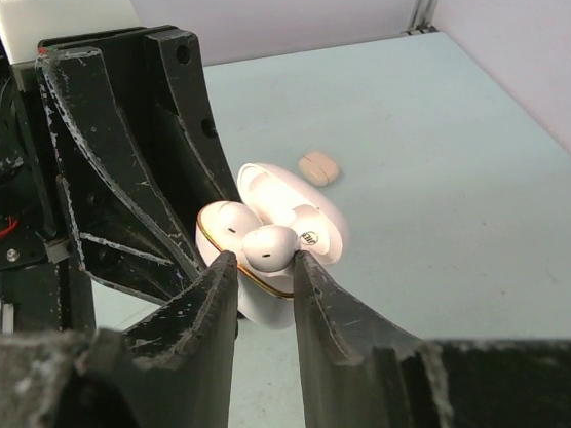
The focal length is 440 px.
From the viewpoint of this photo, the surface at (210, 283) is 11.1 cm away.
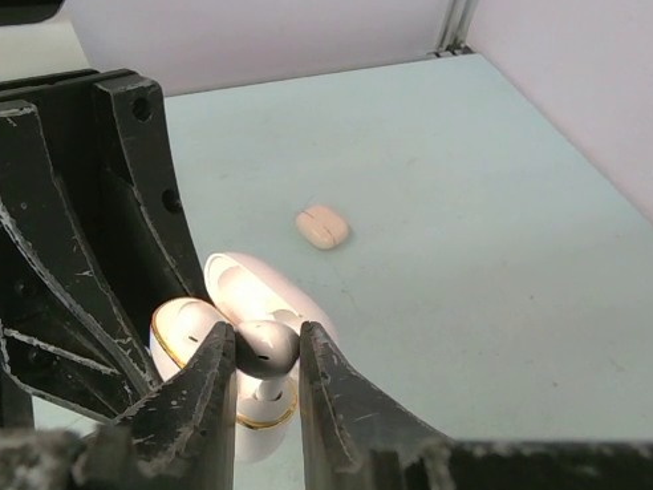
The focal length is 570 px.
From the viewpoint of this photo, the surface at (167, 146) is 19.6 cm away.
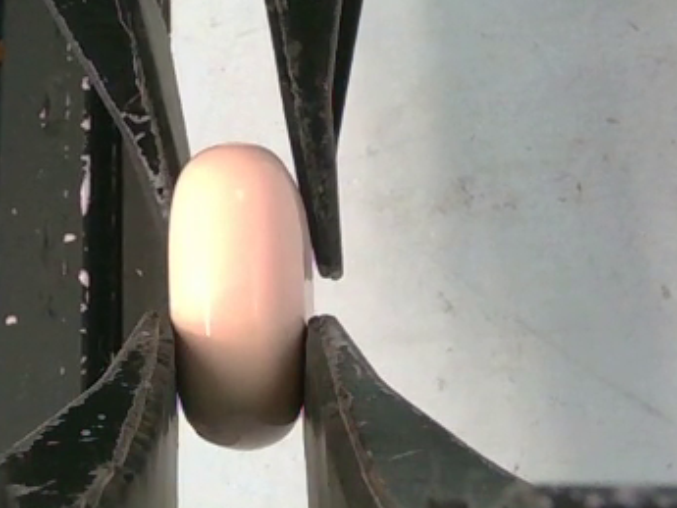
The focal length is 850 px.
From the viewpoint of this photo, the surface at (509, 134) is 30.2 cm away.
